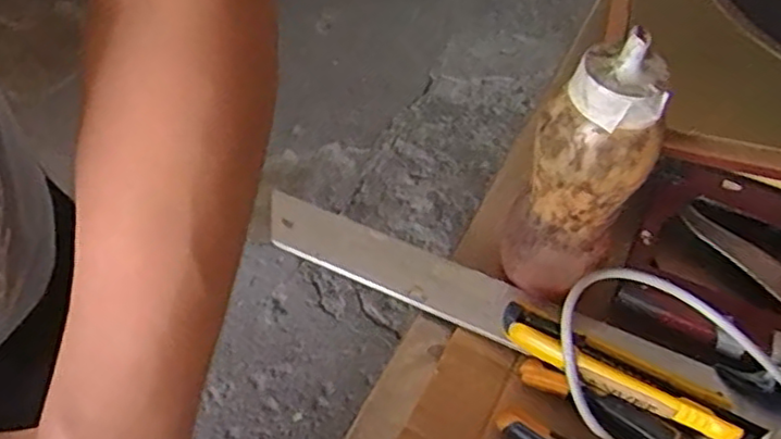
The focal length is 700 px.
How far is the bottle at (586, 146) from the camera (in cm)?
36.6
